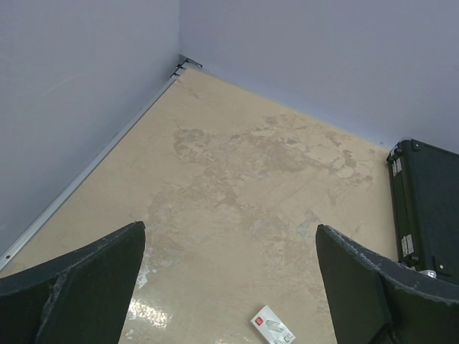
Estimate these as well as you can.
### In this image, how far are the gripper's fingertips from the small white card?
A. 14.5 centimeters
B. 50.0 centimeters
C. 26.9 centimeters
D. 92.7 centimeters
C

